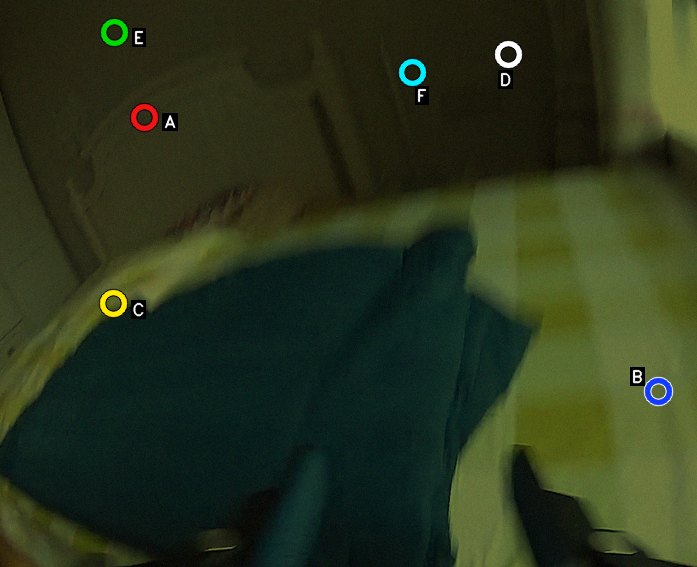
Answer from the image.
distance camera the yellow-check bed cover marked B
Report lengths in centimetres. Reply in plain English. The camera is 19.9 centimeters from the yellow-check bed cover marked B.
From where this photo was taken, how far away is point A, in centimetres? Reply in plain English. I'd say 157.6 centimeters.
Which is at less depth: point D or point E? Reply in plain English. It looks like point D is nearer.
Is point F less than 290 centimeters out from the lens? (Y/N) Y
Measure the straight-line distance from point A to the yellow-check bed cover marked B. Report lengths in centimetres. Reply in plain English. My estimate is 186.6 centimeters.
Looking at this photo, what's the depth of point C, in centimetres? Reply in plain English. It's roughly 69.7 centimeters from the lens.
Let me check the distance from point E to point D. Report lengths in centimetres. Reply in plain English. I'd say 154.4 centimeters.
